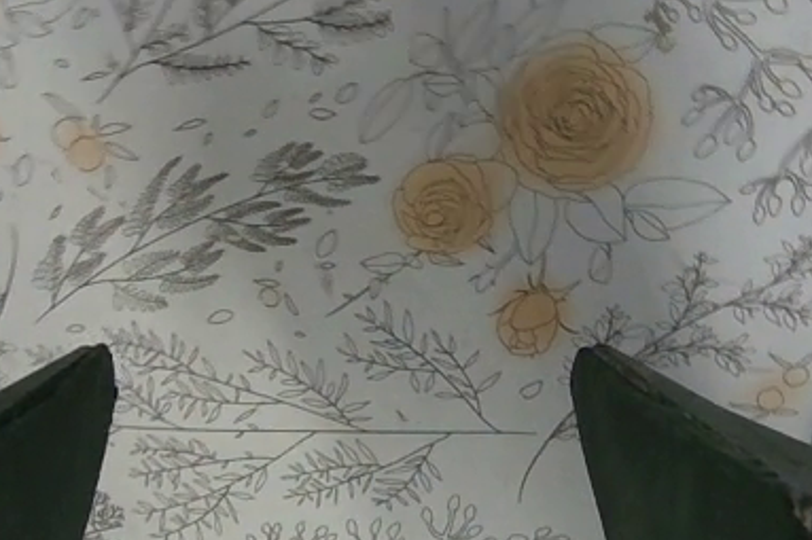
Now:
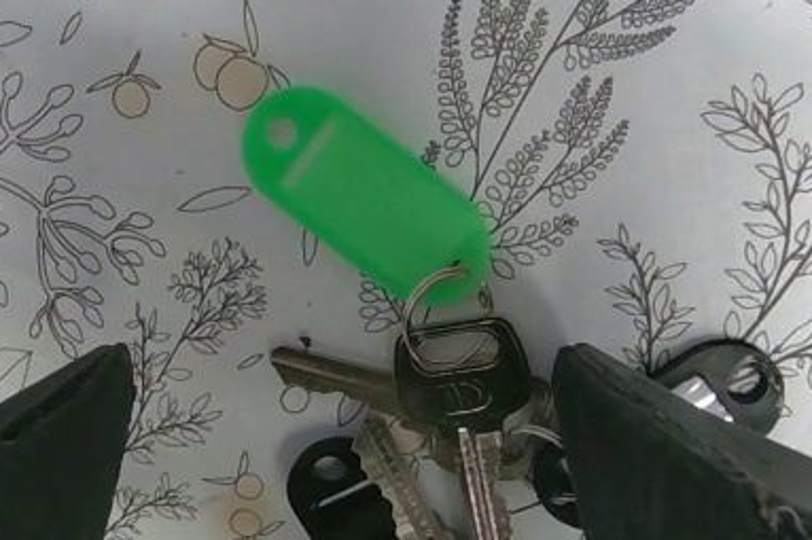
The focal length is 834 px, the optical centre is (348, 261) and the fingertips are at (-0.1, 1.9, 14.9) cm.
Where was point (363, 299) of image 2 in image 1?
out of view
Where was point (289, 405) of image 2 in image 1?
out of view
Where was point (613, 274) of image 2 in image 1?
out of view
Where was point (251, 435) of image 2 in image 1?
out of view
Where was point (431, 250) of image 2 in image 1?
out of view
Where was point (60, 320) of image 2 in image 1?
[771, 193]
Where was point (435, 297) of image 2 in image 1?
out of view
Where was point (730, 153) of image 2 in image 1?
out of view
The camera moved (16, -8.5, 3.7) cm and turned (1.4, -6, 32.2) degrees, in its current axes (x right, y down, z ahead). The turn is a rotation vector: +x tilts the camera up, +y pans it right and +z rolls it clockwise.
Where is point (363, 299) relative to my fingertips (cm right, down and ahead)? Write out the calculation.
Match in image 1: out of view, so can't triangulate
Depth ≈ 15.3 cm
Right of the camera = (x - centre x) × depth / focal length = (363 - 348) × 15.3 / 834 = 0.3 cm
Down from the camera = (y - centre y) × depth / focal length = (299 - 261) × 15.3 / 834 = 0.7 cm
Offset = (right, down, depth) - fingertips = (0.3, 0.7, 15.3) - (-0.1, 1.9, 14.9) = (0.4, -1.2, 0.4) cm
Between the fingers? maybe
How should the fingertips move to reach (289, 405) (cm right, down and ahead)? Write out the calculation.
Match in image 1: out of view, so can't triangulate
Depth ≈ 16.2 cm
Right of the camera = (x - centre x) × depth / focal length = (289 - 348) × 16.2 / 834 = -1.1 cm
Down from the camera = (y - centre y) × depth / focal length = (405 - 261) × 16.2 / 834 = 2.8 cm
Offset = (right, down, depth) - fingertips = (-1.1, 2.8, 16.2) - (-0.1, 1.9, 14.9) = (-1.0, 0.9, 1.3) cm
Between the fingers? maybe
